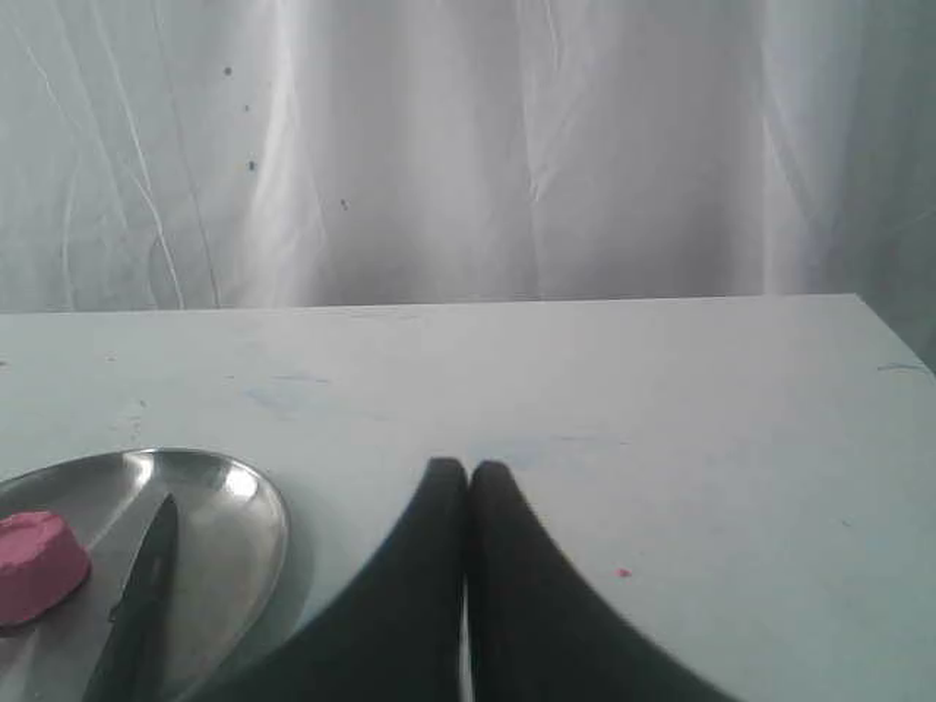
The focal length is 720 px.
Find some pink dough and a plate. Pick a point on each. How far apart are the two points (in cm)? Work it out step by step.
Pink dough: pixel (44, 563), depth ≈ 39.1 cm
Plate: pixel (108, 496), depth ≈ 46.8 cm
Offset across the image ≈ 1.8 cm
Depth offset = 46.8 − 39.1 = 7.7 cm
Straight-line distance = √(offset across the image² + depth offset²) = √(1.8² + 7.7²) = 7.9 cm
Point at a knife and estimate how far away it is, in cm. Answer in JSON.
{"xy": [127, 664], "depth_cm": 34.8}
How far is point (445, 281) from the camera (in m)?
0.78
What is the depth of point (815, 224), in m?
0.69
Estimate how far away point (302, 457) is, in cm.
49.6
